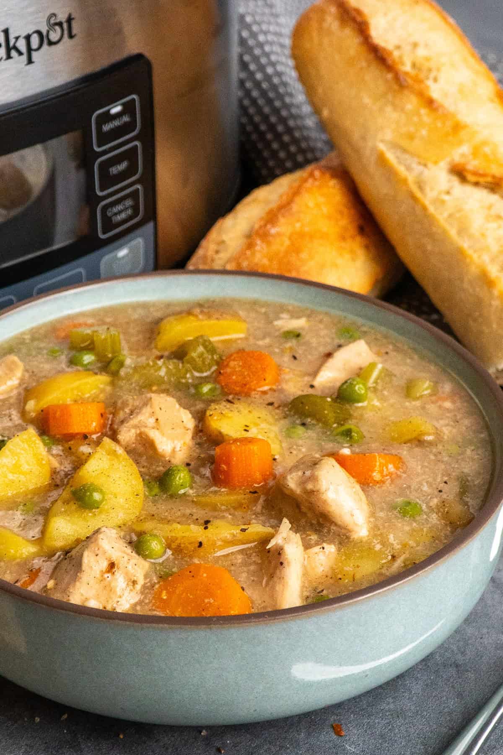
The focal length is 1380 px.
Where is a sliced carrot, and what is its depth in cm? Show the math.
Pixel: (200, 592)
Edges: (154, 592), (246, 593)
Span in the image = sqrt((246 - 154)**2 + (593 - 592)**2) = 92 px
True span ~ 2.7 cm
Depth = focal length * true span / span in the image = 1380 * 2.7 / 92 = 40.5 cm
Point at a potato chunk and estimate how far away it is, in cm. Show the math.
Pixel: (203, 535)
Edges: (133, 529), (270, 537)
Span in the image = sqrt((270 - 133)**2 + (537 - 529)**2) = 137 px
True span ~ 4.2 cm
Depth = focal length * true span / span in the image = 1380 * 4.2 / 137 = 42.3 cm
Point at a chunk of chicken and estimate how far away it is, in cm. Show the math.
Pixel: (99, 573)
Edges: (47, 584), (148, 563)
Span in the image = sqrt((148 - 47)**2 + (584 - 563)**2) = 103 px
True span ~ 3.0 cm
Depth = focal length * true span / span in the image = 1380 * 3.0 / 103 = 40.2 cm
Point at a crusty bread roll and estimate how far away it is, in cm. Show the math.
Pixel: (304, 233)
Edges: (214, 225), (387, 241)
Span in the image = sqrt((387 - 214)**2 + (241 - 225)**2) = 174 px
True span ~ 7.9 cm
Depth = focal length * true span / span in the image = 1380 * 7.9 / 174 = 62.7 cm
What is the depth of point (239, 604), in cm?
39.8
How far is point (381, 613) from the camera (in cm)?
39.0
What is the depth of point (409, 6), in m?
0.661
